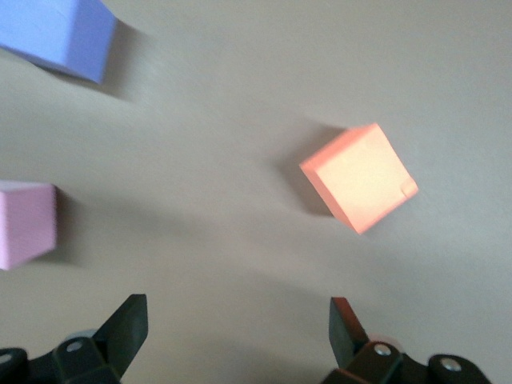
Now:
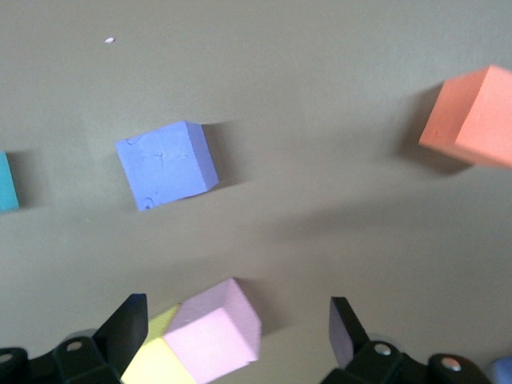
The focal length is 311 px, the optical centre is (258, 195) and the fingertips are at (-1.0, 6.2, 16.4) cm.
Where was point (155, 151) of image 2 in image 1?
out of view
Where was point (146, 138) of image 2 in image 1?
out of view
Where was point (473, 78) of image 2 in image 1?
[364, 129]
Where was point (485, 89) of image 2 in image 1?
[365, 140]
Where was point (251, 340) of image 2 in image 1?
[19, 250]
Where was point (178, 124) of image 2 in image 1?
out of view
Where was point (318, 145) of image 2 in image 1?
[213, 111]
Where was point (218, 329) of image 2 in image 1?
out of view
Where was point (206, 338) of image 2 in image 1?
out of view
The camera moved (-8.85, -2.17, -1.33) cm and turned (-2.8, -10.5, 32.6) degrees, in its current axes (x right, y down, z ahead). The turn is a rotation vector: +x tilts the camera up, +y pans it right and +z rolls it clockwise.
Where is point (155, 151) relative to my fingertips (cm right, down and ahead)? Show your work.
In image 1: out of view, so can't triangulate
Depth by eye ≈ 24.9 cm
Right of the camera = (x - centre x) * depth / focal length = (155 - 258) * 24.9 / 311 = -8.2 cm
Down from the camera = (y - centre y) * depth / focal length = (151 - 195) * 24.9 / 311 = -3.5 cm
Offset = (right, down, depth) - fingertips = (-8.2, -3.5, 24.9) - (-1.0, 6.2, 16.4) = (-7.2, -9.7, 8.5) cm
Between the fingers? no
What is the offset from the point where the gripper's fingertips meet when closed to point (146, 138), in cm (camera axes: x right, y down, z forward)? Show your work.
In image 1: out of view, so can't triangulate
Depth by eye ≈ 24.8 cm
Right of the camera = (x - centre x) * depth / focal length = (146 - 258) * 24.8 / 311 = -8.9 cm
Down from the camera = (y - centre y) * depth / focal length = (138 - 195) * 24.8 / 311 = -4.5 cm
Offset = (right, down, depth) - fingertips = (-8.9, -4.5, 24.8) - (-1.0, 6.2, 16.4) = (-7.9, -10.7, 8.4) cm
Between the fingers? no
